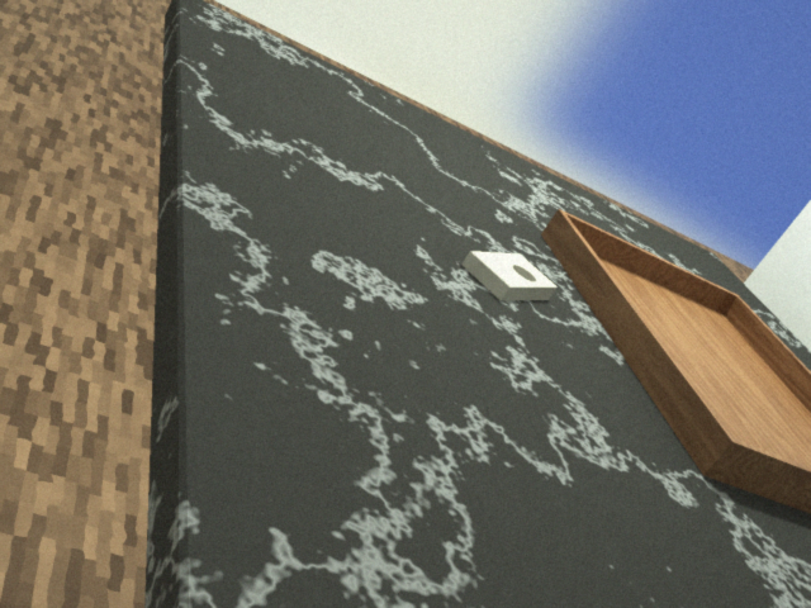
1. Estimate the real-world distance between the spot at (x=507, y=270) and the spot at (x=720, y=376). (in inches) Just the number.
7.6
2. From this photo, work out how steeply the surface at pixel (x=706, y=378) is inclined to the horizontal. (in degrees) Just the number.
0
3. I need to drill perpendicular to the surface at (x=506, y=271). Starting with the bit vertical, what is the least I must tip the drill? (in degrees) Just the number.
1
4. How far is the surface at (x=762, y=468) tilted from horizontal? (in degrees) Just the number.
90
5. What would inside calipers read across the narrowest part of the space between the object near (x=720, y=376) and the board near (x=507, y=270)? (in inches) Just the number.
1.8
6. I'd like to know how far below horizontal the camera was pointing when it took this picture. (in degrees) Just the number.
23
